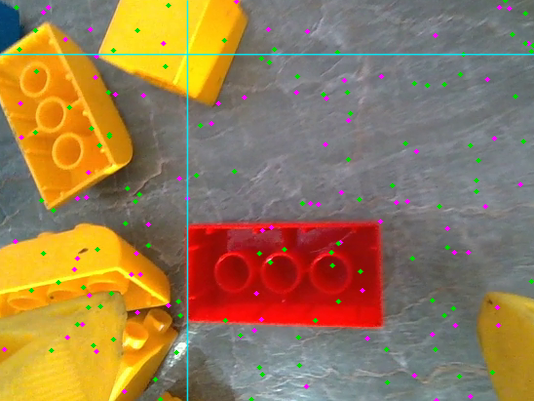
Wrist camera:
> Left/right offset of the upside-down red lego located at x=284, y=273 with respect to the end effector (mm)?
6mm left.
